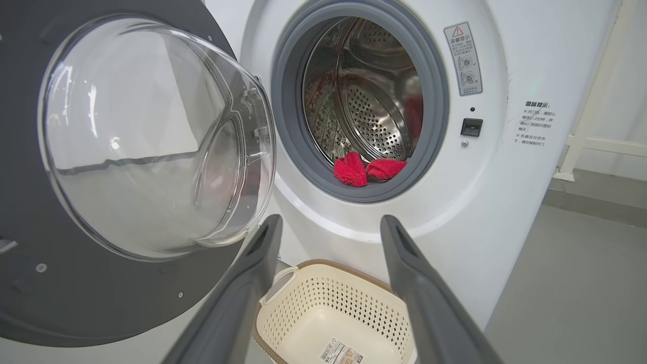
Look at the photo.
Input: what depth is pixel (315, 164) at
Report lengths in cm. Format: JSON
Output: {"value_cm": 57.1}
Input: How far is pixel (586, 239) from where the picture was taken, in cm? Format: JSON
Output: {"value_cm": 79.1}
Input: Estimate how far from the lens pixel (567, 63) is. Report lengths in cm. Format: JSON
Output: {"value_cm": 22.9}
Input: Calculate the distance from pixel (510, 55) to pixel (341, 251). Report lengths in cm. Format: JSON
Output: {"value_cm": 44.2}
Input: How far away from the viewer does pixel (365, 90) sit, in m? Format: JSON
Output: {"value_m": 0.773}
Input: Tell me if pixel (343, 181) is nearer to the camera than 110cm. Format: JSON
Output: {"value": true}
